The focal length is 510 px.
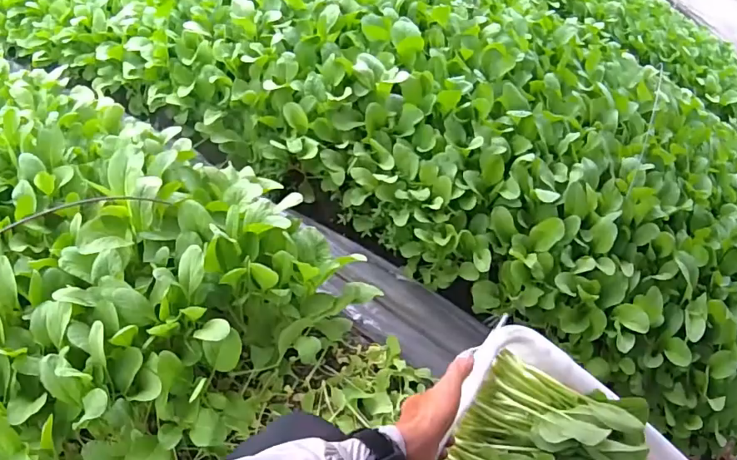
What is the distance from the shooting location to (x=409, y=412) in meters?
0.47

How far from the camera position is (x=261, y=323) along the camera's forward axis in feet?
2.73

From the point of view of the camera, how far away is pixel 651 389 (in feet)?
3.51

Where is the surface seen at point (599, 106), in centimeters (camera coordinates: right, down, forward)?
(73.6, -40.4, 145.2)

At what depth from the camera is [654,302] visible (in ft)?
3.42

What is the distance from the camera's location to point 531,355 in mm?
692

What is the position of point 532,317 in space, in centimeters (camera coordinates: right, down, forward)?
(38.8, 18.4, 113.3)

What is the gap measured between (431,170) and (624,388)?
662 millimetres

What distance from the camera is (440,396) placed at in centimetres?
48.2

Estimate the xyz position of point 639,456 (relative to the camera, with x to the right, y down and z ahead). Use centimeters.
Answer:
(35.4, 24.7, 52.3)

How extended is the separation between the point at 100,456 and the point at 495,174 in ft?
3.26

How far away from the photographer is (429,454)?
44.6 cm

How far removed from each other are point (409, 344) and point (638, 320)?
1.801 ft

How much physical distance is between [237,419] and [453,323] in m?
0.61

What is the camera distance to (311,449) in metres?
0.40

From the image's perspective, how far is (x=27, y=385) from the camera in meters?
0.58
